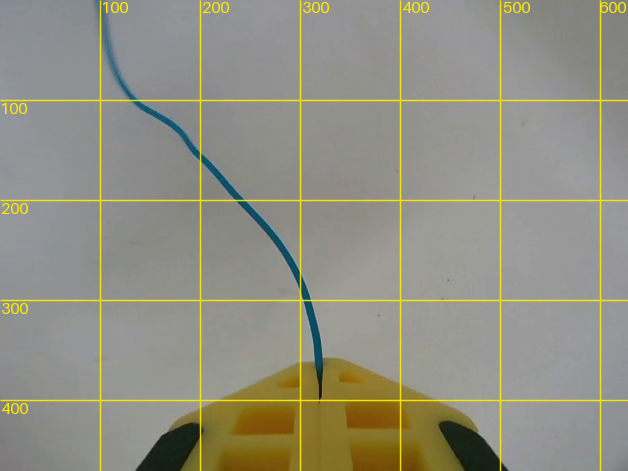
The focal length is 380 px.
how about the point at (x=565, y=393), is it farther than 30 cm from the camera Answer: no
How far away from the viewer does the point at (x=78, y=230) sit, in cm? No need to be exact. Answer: 13 cm from the camera.
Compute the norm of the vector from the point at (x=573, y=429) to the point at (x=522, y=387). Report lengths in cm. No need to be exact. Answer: About 2 cm.
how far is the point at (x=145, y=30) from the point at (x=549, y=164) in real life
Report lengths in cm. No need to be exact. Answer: Just about 15 cm.
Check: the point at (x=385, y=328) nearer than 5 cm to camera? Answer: no
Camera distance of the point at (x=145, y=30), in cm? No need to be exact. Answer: 13 cm or so.
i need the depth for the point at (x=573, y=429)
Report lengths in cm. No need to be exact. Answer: Roughly 13 cm from the viewpoint.
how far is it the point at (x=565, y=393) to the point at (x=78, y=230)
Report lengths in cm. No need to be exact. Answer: It's about 18 cm.
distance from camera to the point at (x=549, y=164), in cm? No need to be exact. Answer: Looks like 14 cm.
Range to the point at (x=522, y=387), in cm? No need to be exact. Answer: The point at (x=522, y=387) sits about 13 cm away.
